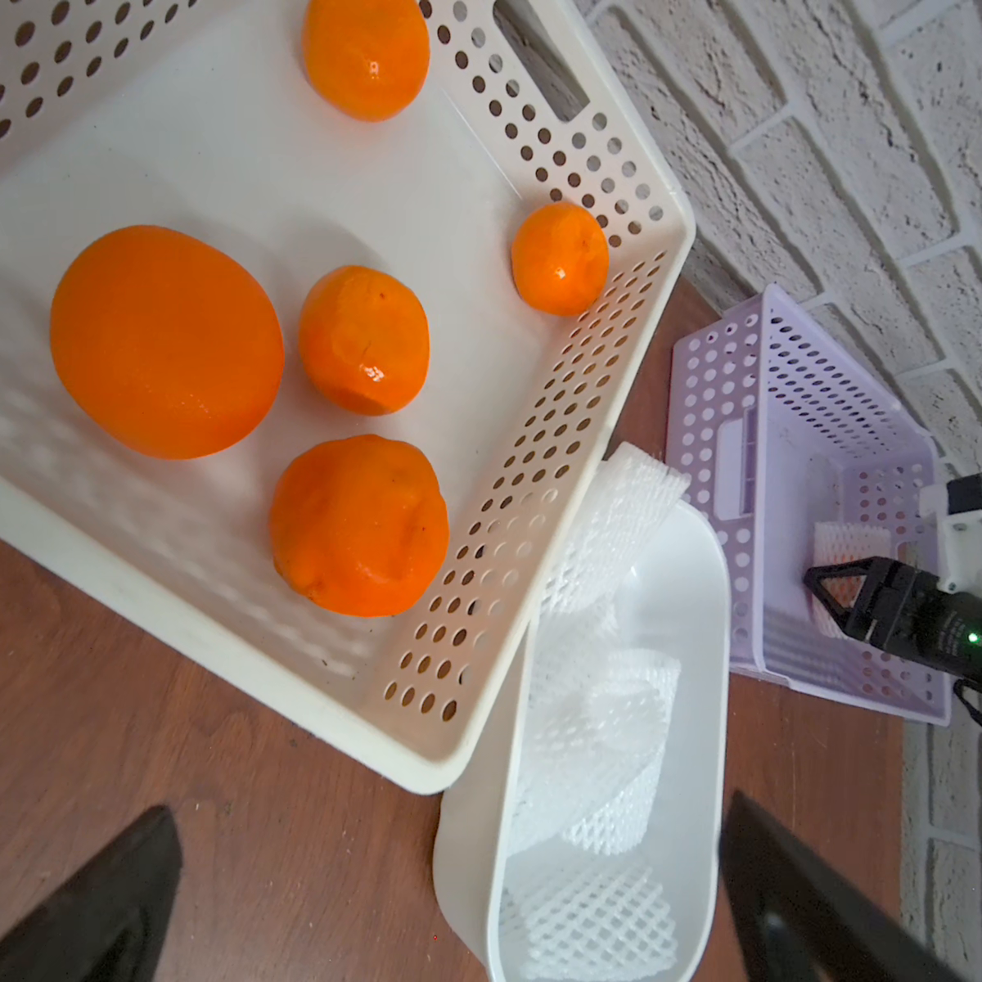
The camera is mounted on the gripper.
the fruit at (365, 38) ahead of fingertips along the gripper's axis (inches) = 10.3
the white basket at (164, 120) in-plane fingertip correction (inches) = 5.1 to the left, 4.8 up
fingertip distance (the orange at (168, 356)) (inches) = 6.4
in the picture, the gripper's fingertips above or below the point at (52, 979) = above
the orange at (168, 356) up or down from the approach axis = up
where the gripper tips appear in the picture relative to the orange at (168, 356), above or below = below
